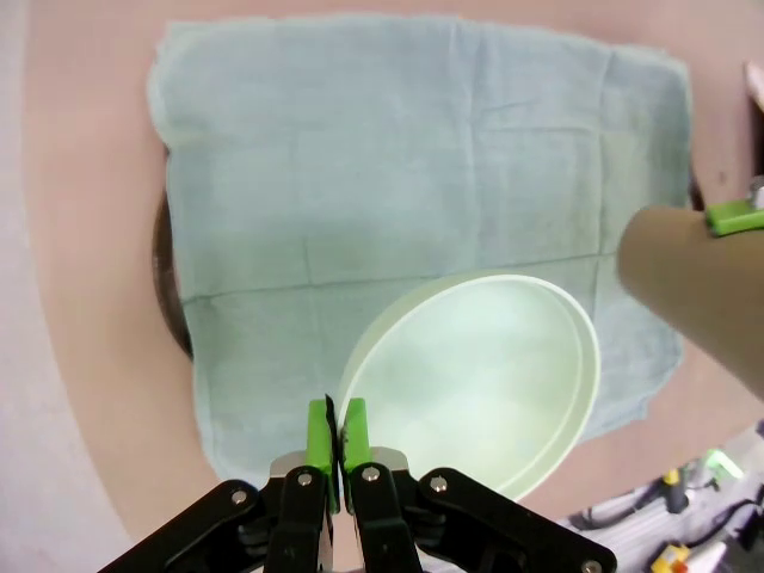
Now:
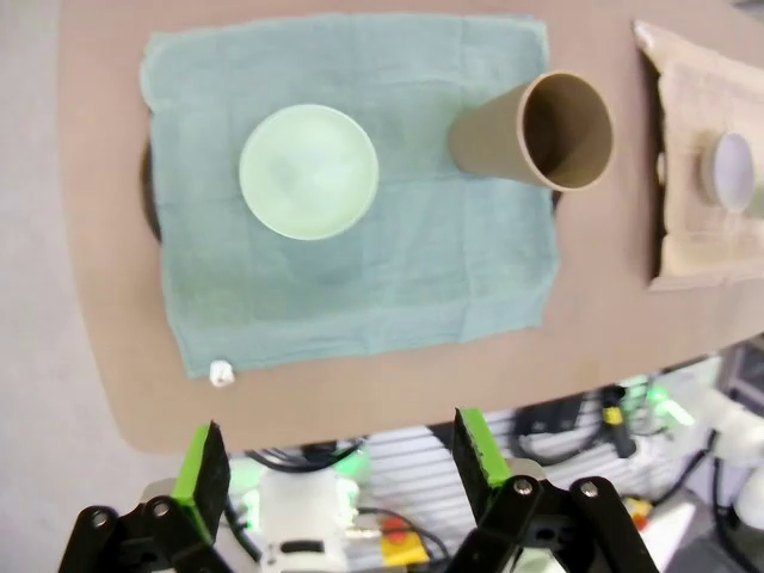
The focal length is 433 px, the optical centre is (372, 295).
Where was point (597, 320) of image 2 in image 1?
[694, 402]
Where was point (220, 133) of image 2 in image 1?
[278, 188]
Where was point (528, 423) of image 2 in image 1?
hidden
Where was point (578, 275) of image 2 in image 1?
[687, 358]
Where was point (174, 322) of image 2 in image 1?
[215, 460]
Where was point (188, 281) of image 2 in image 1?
[233, 406]
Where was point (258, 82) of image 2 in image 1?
[338, 111]
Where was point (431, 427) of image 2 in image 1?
hidden
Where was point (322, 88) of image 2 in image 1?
[433, 127]
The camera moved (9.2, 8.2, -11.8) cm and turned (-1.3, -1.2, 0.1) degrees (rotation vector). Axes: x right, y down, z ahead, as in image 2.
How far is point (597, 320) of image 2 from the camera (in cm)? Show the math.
Same point in image 1: (694, 402)
Lens distortion: too large to triangulate
Depth: about 50.7 cm
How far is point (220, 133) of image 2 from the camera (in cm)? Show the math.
Same point in image 1: (278, 188)
Lens distortion: too large to triangulate
Depth: about 37.3 cm
